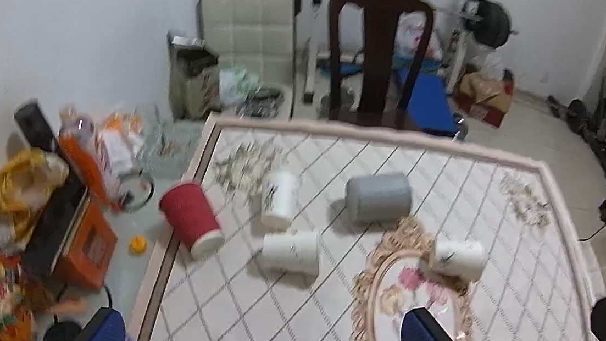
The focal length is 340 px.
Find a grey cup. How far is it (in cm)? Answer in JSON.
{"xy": [378, 197], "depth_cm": 51.7}
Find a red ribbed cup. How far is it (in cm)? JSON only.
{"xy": [191, 219], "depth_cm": 51.1}
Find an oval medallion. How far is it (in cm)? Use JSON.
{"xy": [392, 329], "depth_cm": 45.4}
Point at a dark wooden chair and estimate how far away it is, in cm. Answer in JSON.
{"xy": [379, 53], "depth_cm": 110.8}
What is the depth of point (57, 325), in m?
0.46
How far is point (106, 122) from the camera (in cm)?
65.0
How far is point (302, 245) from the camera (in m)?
0.48
